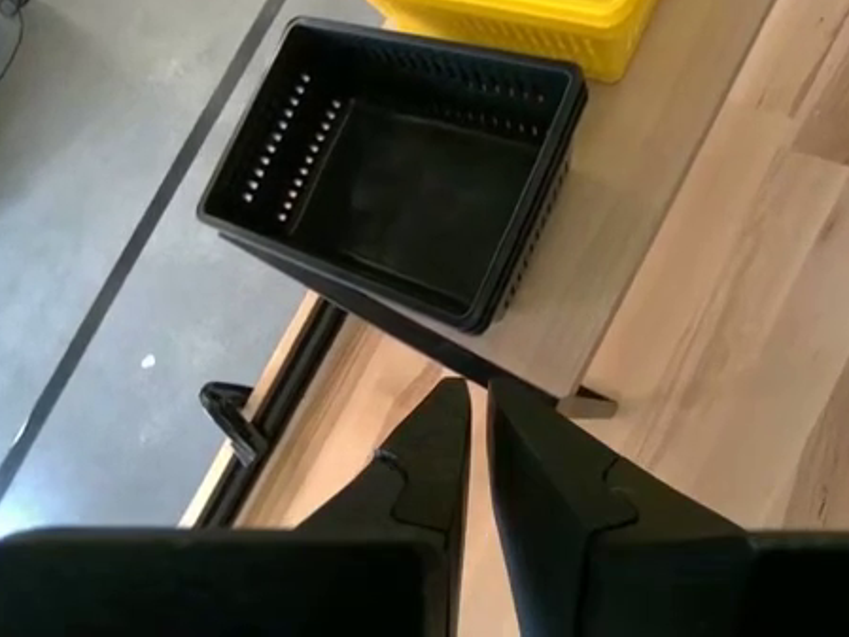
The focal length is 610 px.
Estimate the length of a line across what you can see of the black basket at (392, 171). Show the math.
True size: about 12.3 cm
Edge pixels: (345, 282), (439, 42)
Apparent size = sqrt((439 - 345)^2 + (282 - 42)^2) = 258 px
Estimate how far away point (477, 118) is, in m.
0.326
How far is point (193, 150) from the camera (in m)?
1.835
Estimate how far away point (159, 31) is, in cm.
204.4
